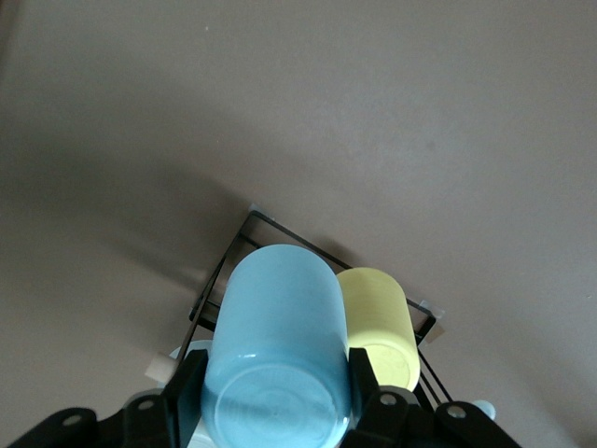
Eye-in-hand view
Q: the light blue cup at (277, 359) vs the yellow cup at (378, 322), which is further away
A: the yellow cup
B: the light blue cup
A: A
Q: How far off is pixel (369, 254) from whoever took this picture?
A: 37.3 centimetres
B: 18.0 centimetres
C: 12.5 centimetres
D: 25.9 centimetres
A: A
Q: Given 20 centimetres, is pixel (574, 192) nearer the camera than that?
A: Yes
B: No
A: B
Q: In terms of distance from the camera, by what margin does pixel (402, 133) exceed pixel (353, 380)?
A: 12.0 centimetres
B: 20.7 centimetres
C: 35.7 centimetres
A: B
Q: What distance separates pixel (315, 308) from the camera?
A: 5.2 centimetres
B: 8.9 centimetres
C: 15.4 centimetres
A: C
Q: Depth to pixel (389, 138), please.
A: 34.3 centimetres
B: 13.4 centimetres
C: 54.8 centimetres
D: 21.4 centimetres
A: A
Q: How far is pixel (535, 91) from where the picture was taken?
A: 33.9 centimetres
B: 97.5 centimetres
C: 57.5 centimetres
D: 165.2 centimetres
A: A
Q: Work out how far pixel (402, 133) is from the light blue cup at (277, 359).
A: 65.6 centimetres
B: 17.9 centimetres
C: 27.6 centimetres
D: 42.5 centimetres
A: C
